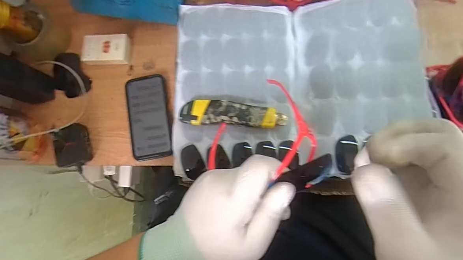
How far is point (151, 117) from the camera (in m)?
0.470
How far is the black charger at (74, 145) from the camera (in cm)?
46.5
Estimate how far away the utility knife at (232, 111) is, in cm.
37.2
